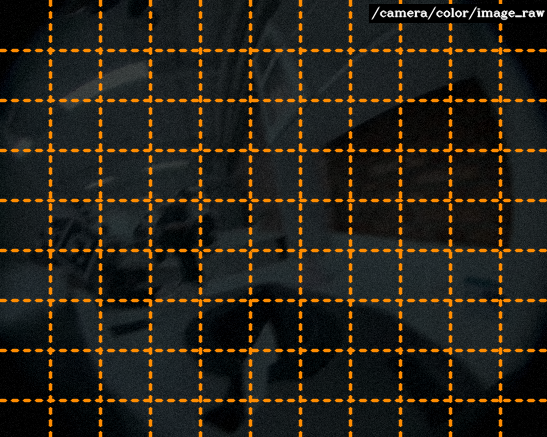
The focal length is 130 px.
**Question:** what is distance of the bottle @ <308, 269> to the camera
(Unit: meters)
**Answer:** Its depth is about 0.36 m.

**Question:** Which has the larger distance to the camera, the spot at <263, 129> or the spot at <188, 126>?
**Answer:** The spot at <188, 126> is farther.

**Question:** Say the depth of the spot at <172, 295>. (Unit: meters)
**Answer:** Maybe 1.51 m.

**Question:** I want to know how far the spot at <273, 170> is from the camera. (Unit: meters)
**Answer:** The depth is 1.24 m.

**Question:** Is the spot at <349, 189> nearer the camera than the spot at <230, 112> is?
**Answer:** Yes

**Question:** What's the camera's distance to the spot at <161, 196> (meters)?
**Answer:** It's roughly 3.34 m from the lens.

